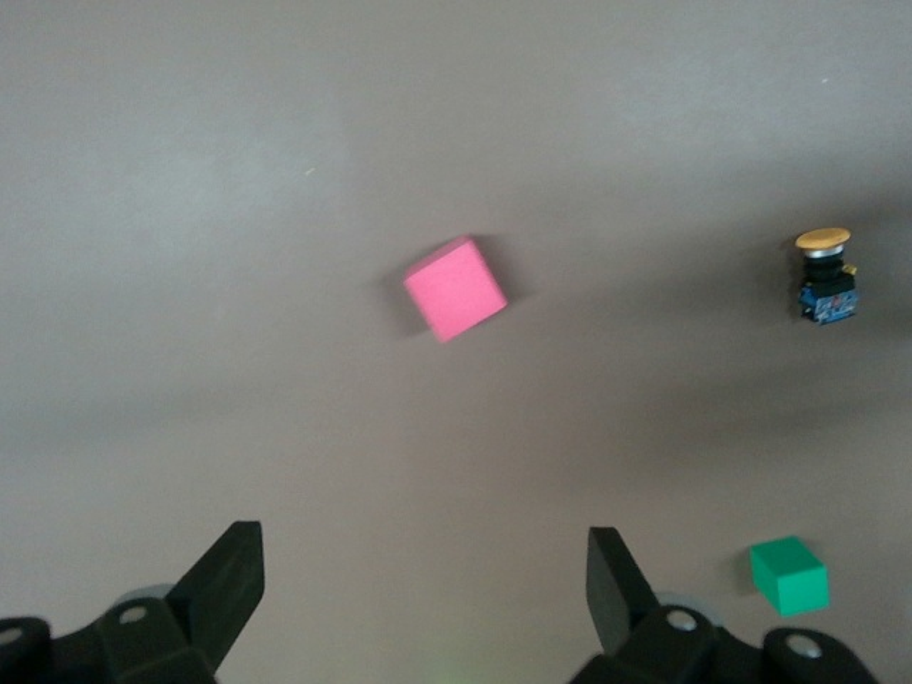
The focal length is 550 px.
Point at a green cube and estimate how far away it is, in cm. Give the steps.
Location: (790, 576)
Endpoints: (756, 584), (825, 567)
Size in the image = sqrt((825 - 756)^2 + (584 - 567)^2) = 71 px
True size: about 6.8 cm
Distance = focal length * true size / size in the image = 550 * 6.8 / 71 = 52.7 cm
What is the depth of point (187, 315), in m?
0.484
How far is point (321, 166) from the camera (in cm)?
45.4
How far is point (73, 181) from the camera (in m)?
0.448
